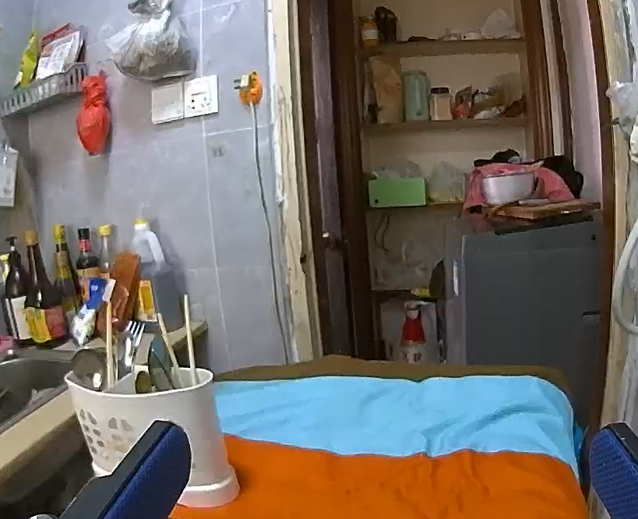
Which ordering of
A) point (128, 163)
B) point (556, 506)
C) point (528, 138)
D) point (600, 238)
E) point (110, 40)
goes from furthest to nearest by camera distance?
point (528, 138)
point (600, 238)
point (128, 163)
point (110, 40)
point (556, 506)

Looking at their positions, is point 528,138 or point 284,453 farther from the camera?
point 528,138

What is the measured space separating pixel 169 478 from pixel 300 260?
3.095 feet

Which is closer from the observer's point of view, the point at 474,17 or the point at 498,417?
the point at 498,417

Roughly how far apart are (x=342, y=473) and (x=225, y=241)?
0.69 meters

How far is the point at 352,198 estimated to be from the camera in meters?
2.09

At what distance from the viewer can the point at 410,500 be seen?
416mm

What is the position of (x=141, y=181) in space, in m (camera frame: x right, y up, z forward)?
(-0.430, 0.188, 1.089)

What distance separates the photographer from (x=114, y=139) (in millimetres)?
1089

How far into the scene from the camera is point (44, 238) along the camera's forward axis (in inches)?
46.98

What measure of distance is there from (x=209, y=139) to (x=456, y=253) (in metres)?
0.79

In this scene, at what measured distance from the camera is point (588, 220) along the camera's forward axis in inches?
48.55

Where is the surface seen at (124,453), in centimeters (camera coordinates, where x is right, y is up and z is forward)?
(-20.8, -19.5, 43.9)

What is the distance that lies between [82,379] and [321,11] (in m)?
1.56

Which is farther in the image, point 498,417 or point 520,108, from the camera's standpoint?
point 520,108

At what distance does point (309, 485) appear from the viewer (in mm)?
457

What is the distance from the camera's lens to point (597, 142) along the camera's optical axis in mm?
1453

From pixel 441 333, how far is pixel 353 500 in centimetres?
159.7

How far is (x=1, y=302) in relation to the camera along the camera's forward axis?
104.6 cm

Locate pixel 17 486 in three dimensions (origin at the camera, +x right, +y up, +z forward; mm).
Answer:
(-432, -300, 513)

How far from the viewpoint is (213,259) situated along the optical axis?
1.08 meters

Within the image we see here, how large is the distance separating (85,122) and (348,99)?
129.8 centimetres

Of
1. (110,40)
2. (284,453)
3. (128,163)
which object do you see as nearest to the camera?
(284,453)
